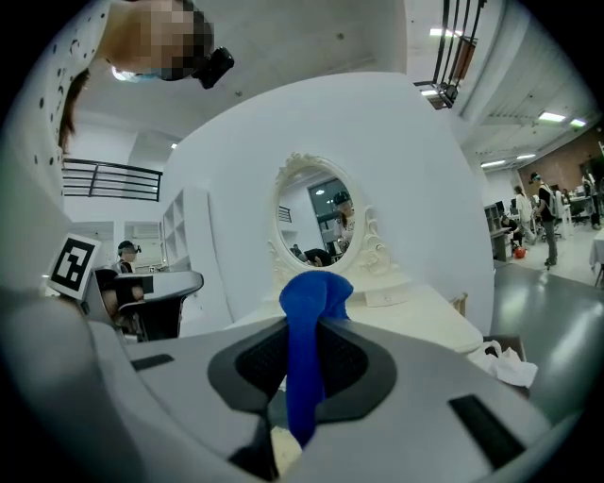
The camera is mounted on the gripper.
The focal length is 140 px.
- the surface at 238,252 or the surface at 397,127 farther away: The surface at 238,252.
- the surface at 263,246 range from camera: 88 cm.
- depth order the surface at 334,167 vs the surface at 233,204 - farther: The surface at 233,204.
- d(the surface at 334,167, the surface at 238,252): 86 cm.
- the surface at 265,212 range from camera: 86 cm.
